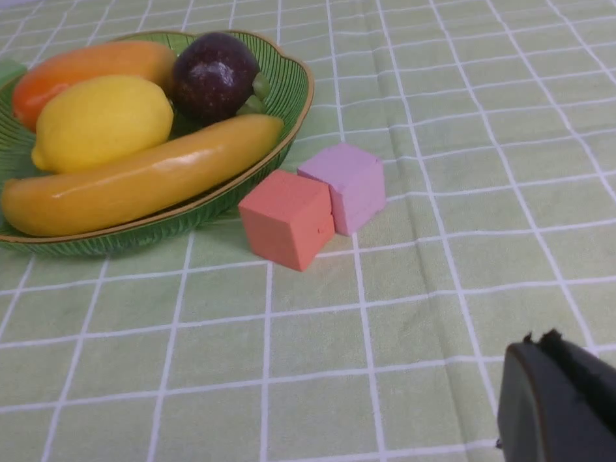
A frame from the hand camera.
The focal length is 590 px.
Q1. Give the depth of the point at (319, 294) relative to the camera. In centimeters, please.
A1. About 30.1cm from the camera.

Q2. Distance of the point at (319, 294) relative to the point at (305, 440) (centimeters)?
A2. They're about 8.0cm apart.

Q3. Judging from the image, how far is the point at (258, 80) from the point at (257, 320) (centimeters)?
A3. I get 18.1cm.

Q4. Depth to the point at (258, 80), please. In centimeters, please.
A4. It's 40.0cm away.

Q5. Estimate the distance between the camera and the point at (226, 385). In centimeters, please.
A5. That's 26.8cm.

